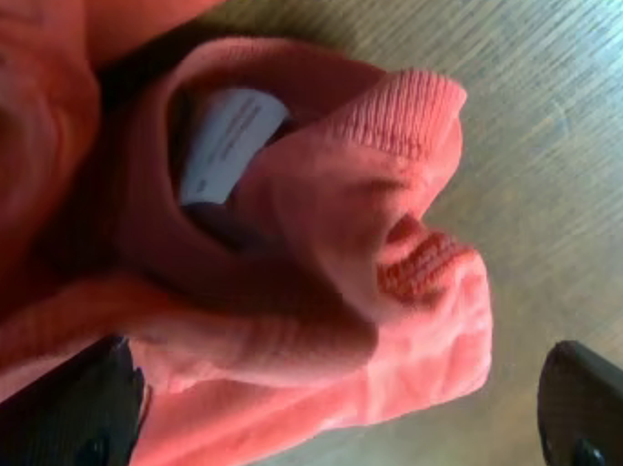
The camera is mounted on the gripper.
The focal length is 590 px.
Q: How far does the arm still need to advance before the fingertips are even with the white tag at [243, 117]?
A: 2.0 inches
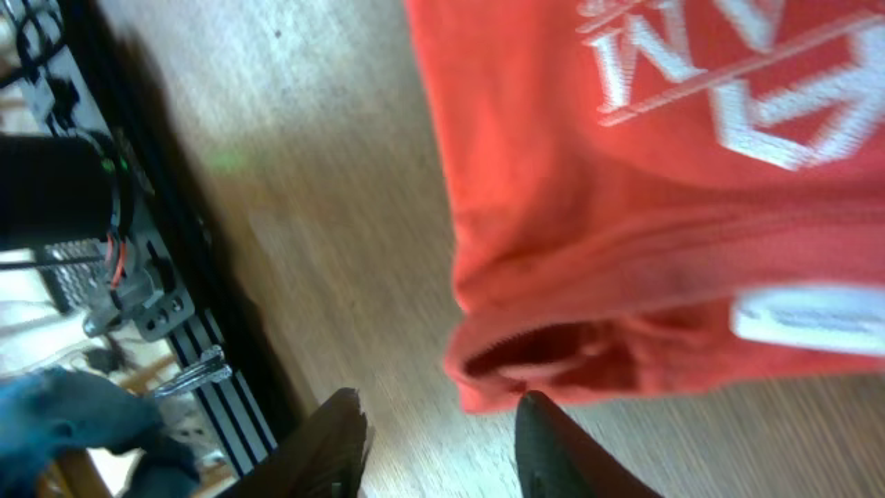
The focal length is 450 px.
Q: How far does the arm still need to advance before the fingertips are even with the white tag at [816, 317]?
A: 1.1 inches
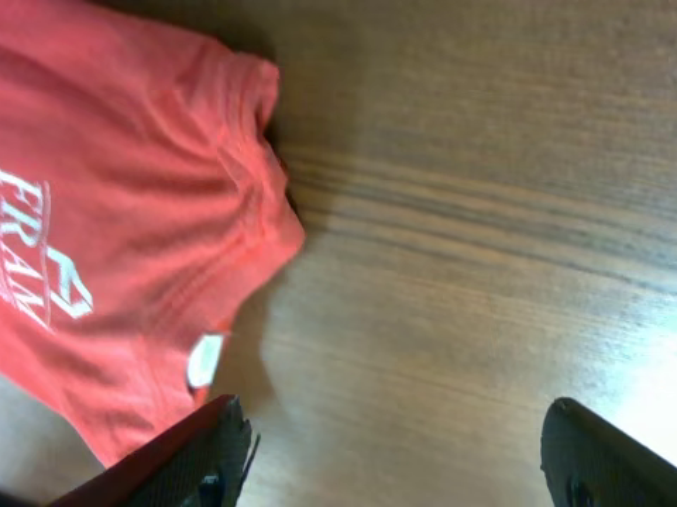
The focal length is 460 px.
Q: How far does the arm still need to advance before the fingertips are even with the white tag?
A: 4.4 inches
